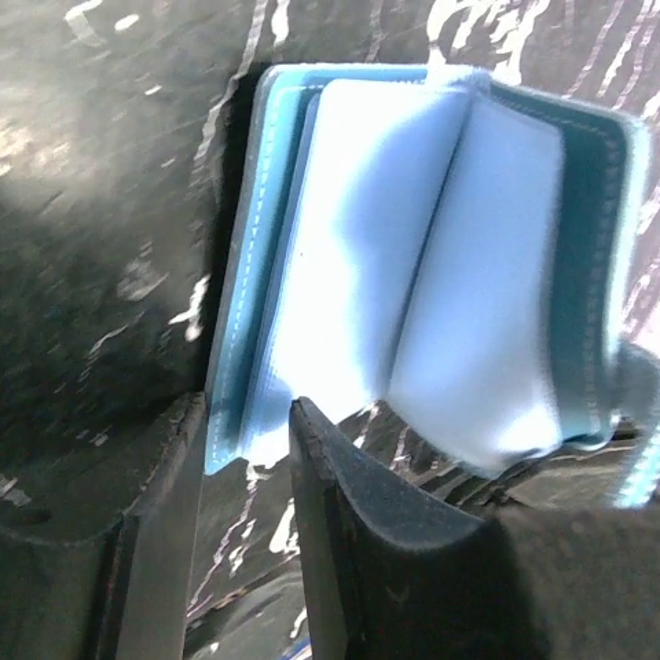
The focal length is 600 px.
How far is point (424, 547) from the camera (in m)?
0.042
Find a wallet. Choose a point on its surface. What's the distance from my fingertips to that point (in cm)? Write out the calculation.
Where the fingertips would meet: pixel (242, 406), depth ~ 14.9 cm
Wallet: pixel (443, 198), depth ~ 15.6 cm
Ahead = object depth - fingertip depth = 15.6 - 14.9 = 0.7 cm
Right of the fingertips ~ 5.3 cm
Down from the fingertips ~ -5.4 cm
Straight-line distance = sqrt(ahead**2 + right**2 + down**2) = sqrt(0.7**2 + 5.3**2 + (-5.4)**2) = 7.6 cm
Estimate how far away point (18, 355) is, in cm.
10.9
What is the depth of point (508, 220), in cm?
13.6
